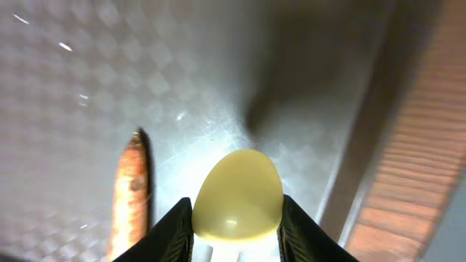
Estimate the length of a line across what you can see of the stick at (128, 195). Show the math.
Physical size ≈ 2.3 cm
Edges: (114, 194), (150, 198)
Size in the image = √((150 - 114)² + (198 - 194)²) = 36 px
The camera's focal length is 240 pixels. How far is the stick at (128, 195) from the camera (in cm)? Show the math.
Distance from the camera = focal length × physical size / size in the image = 240 × 2.3 / 36 = 15.3 cm
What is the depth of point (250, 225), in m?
0.083
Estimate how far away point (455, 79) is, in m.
0.124
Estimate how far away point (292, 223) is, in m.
0.073
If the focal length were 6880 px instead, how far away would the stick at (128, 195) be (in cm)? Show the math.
Distance from the camera = focal length × physical size / size in the image = 6880 × 2.3 / 36 = 439.6 cm
